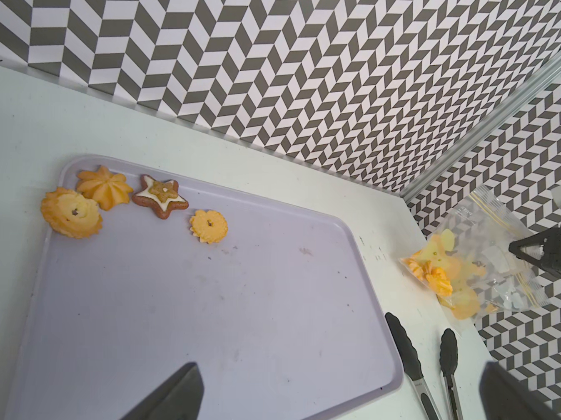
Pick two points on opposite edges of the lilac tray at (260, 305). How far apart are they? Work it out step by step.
True size ≈ 41.9 cm
Edge pixels: (33, 296), (401, 380)
Size in the image = √((401 − 33)² + (380 − 296)²) = 377 px
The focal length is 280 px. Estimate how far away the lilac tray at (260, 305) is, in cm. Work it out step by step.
Depth = focal length × true size / size in the image = 280 × 41.9 / 377 = 31.1 cm
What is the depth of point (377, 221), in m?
0.701
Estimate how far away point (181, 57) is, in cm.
37.5
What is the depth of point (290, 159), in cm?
58.9
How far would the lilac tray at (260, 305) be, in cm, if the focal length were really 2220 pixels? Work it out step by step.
Depth = focal length × true size / size in the image = 2220 × 41.9 / 377 = 246.7 cm
